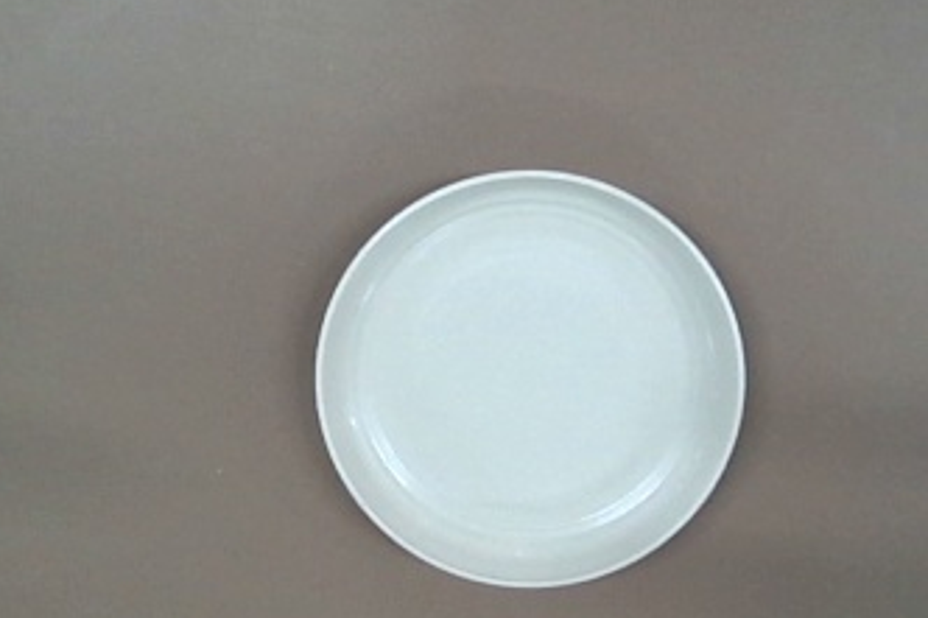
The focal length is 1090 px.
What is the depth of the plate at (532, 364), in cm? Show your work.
Actual size ≈ 19.8 cm
Opposite edges: (317, 378), (742, 378)
Size in the image = 742 - 317 = 425 px
Distance from the camera = focal length · actual size / size in the image = 1090 · 19.8 / 425 = 50.8 cm
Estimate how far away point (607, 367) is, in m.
0.52
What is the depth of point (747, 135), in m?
0.50
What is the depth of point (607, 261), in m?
0.51
